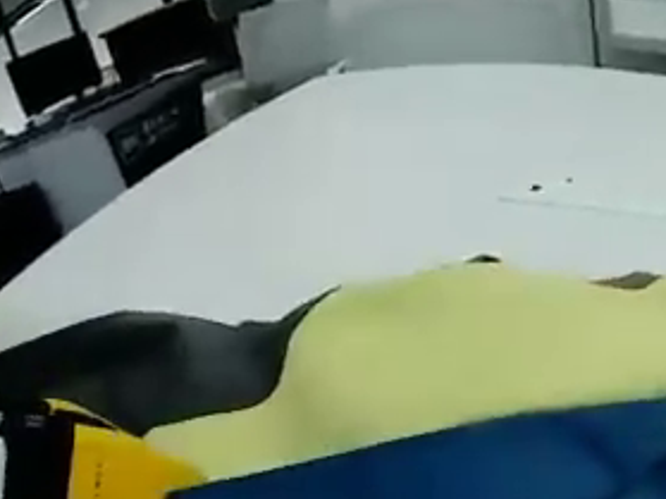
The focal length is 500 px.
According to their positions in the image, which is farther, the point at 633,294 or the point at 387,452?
the point at 633,294

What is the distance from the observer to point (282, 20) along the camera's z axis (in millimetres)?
2137

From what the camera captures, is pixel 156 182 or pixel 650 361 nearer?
pixel 650 361

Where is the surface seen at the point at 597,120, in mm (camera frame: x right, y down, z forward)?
(301, -163, 513)

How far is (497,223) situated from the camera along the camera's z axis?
0.34 m

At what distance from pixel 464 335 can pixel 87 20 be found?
4.41 meters

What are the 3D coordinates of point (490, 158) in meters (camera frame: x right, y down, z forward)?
(0.143, -0.087, 0.443)

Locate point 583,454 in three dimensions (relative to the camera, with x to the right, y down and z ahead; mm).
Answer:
(69, 51, 115)

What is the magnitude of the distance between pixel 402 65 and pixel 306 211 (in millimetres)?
747

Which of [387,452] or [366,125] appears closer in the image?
[387,452]

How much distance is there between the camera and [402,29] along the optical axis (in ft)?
3.29

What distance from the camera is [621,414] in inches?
4.70

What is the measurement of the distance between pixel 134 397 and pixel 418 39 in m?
0.97

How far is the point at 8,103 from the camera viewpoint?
13.959ft

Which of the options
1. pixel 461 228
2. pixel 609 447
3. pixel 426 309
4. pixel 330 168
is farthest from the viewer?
pixel 330 168

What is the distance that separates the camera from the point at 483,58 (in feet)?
3.16

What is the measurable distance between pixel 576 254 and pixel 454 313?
17.4 centimetres

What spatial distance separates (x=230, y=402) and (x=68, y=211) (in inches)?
89.16

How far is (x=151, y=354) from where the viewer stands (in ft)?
0.81

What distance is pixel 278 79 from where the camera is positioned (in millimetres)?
2253

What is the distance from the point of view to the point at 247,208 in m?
0.45

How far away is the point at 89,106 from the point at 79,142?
1.150 feet

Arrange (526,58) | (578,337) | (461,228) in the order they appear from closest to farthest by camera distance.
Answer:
(578,337) → (461,228) → (526,58)
